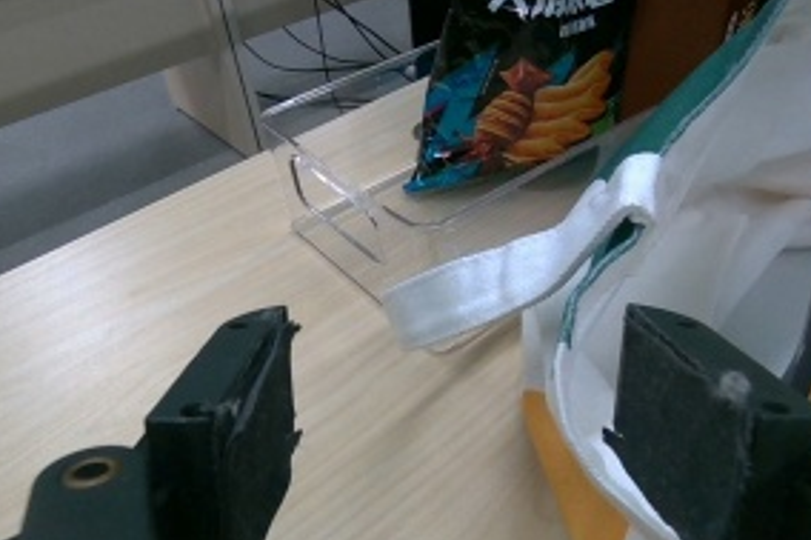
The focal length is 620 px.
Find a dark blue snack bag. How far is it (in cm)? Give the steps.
Location: (524, 90)
Endpoints: (434, 64), (617, 92)
Size in pixels = sqrt((617 - 434)**2 + (92 - 64)**2) = 185 px
Real size ~ 10.9 cm
Distance from the camera = focal length * real size / size in pixels = 620 * 10.9 / 185 = 36.5 cm
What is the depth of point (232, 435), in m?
0.074
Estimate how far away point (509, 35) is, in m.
0.334
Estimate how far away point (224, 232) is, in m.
0.404
